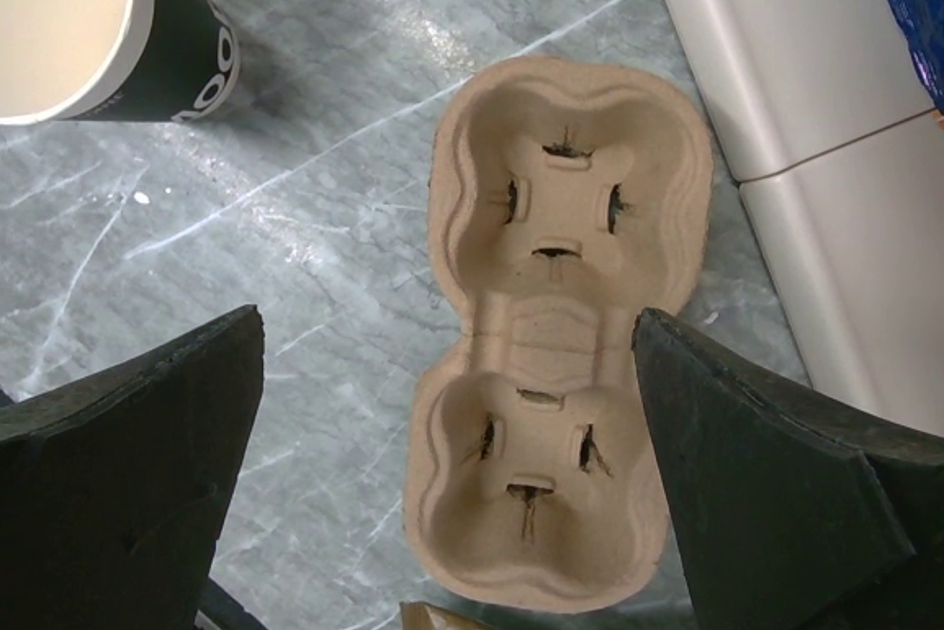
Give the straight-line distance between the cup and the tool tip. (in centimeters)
17.8

